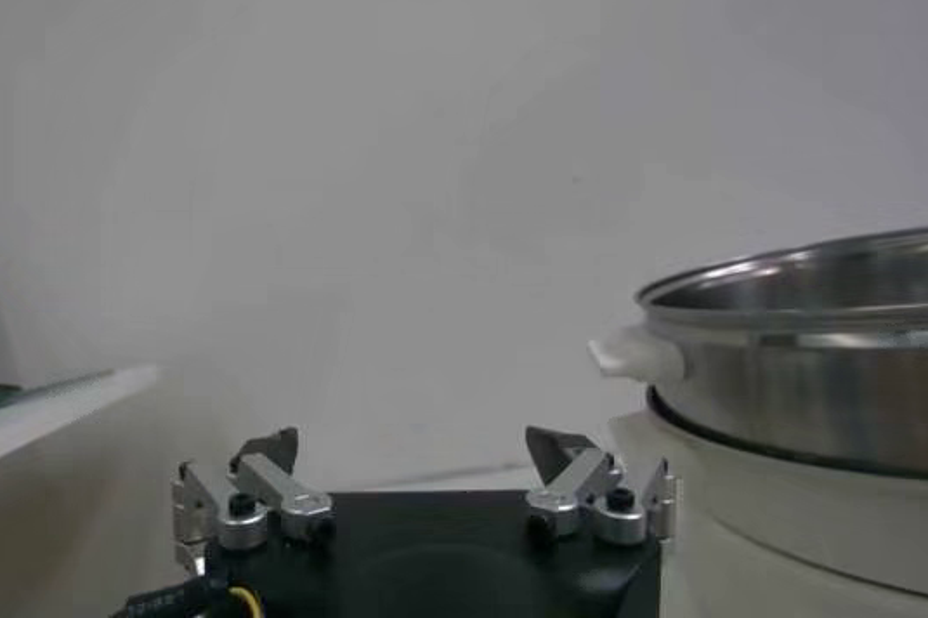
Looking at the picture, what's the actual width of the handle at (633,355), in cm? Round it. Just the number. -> 5
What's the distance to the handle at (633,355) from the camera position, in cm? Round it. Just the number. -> 34
